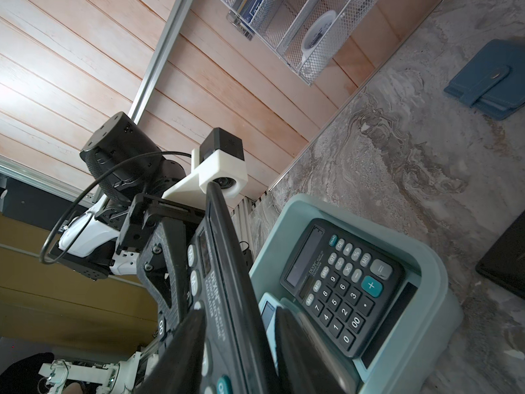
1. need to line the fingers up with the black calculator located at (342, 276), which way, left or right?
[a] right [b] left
a
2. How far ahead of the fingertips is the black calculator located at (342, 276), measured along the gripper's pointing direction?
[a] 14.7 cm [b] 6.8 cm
a
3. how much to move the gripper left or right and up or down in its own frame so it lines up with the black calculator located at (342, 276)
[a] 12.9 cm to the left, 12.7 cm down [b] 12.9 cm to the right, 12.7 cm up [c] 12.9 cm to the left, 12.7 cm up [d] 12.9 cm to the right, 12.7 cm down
d
